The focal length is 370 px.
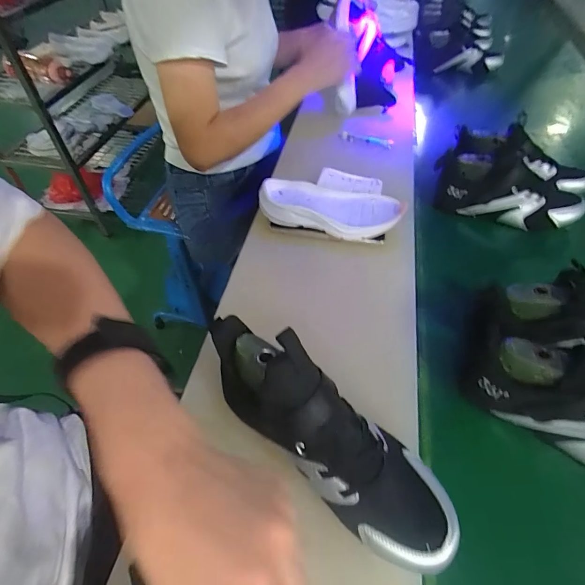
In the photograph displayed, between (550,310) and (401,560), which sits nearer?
(401,560)

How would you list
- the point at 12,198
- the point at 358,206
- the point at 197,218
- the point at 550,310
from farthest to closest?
the point at 197,218 → the point at 358,206 → the point at 550,310 → the point at 12,198

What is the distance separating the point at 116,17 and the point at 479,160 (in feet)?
5.193

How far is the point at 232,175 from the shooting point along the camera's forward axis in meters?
0.782

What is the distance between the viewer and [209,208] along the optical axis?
32.41 inches

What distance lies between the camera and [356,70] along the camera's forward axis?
638 millimetres

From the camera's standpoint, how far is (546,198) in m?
0.584

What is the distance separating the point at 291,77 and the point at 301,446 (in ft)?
1.908

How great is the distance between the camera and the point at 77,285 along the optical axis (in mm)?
251

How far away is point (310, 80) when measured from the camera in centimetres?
63.5

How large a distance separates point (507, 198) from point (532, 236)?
82mm

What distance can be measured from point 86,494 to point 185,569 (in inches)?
9.89

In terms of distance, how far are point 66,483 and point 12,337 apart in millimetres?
150

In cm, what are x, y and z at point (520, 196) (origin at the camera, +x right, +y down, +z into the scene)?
(36.3, -15.4, 58.6)

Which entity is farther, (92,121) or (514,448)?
(92,121)

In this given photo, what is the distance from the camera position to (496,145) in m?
0.599

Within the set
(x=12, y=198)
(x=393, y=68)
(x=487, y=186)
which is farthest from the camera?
(x=393, y=68)

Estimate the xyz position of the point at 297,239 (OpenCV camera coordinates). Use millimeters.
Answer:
(7, -76, 526)

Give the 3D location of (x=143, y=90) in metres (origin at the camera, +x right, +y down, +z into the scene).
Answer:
(-0.688, -0.929, 1.692)

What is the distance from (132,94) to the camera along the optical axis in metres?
1.649

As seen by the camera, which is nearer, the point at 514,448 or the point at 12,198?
the point at 12,198

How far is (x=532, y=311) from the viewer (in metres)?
0.416

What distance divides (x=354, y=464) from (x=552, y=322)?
0.984 feet
